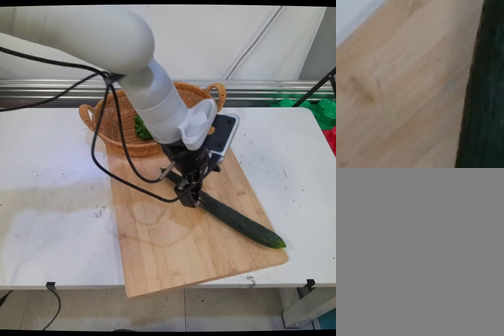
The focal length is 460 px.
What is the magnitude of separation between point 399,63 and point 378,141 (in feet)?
0.18

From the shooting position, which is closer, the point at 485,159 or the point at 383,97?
the point at 485,159

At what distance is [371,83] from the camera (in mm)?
308

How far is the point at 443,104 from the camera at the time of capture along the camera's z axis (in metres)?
0.29

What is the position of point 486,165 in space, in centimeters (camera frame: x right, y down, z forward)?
(3.7, 4.5, 25.2)

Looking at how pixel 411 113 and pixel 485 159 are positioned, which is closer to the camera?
pixel 485 159

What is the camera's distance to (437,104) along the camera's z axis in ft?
0.97

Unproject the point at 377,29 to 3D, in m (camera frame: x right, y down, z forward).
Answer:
(-0.029, -0.037, 0.315)

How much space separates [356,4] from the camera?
12.83 inches

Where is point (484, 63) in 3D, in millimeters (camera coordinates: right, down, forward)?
(36, -11, 262)

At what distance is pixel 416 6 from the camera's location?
31.2 centimetres

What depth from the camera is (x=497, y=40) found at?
259 mm

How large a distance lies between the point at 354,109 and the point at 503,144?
0.349 feet

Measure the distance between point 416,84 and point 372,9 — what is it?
6.5 cm

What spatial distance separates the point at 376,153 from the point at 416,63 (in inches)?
2.57

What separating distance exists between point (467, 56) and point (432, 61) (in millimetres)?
23

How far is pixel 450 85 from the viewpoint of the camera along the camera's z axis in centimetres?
29.6

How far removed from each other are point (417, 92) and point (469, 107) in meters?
0.05

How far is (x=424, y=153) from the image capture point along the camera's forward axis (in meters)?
0.29

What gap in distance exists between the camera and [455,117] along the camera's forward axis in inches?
11.49
